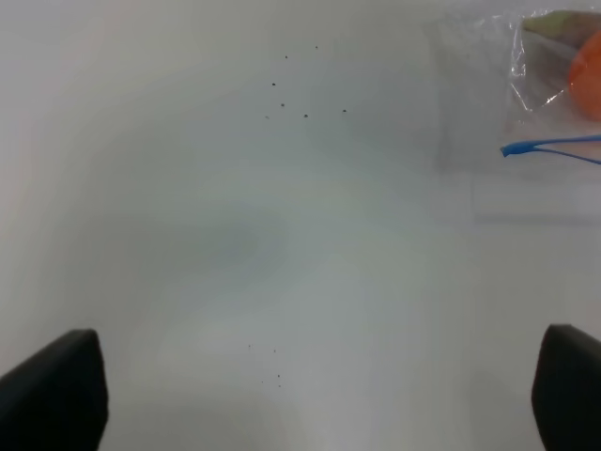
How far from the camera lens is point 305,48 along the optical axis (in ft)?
1.70

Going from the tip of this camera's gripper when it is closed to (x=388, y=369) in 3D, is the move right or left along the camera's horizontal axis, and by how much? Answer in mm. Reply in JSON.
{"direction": "right", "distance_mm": 49}

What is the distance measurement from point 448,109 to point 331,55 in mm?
115

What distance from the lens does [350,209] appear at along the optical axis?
1.441ft

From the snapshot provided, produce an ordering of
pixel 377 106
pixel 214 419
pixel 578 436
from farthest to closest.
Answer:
pixel 377 106 > pixel 214 419 > pixel 578 436

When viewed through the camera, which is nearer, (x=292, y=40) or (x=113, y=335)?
(x=113, y=335)

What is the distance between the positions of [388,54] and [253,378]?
1.037 ft

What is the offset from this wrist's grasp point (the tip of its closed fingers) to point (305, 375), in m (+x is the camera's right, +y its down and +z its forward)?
(-0.004, 0.063, 0.241)

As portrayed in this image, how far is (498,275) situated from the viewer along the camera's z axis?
1.331ft

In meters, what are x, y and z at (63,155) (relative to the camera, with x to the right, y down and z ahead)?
(-0.191, -0.058, 0.452)

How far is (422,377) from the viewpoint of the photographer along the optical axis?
0.36 meters

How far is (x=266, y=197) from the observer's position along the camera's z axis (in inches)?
17.38

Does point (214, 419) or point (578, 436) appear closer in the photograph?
point (578, 436)

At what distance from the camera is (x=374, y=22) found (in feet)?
1.77

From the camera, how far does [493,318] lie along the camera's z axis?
38.6cm

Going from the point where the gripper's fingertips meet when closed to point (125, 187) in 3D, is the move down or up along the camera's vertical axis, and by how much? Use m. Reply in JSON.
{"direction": "up", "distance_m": 0.062}

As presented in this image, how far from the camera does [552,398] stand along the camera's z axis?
0.09m

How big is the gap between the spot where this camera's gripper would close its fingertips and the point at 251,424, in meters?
0.24

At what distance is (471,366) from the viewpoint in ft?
1.20

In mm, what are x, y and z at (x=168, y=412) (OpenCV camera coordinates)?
(-84, 112, 353)

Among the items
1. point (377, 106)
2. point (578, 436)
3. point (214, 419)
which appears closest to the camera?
point (578, 436)

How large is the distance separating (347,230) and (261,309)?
0.296ft

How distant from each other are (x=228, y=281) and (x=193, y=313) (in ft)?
0.11

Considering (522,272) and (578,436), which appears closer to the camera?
(578,436)

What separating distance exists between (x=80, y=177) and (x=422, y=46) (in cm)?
31.9

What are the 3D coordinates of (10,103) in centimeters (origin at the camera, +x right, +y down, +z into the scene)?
(-24.4, -10.3, 47.5)

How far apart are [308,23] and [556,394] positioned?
1.626ft
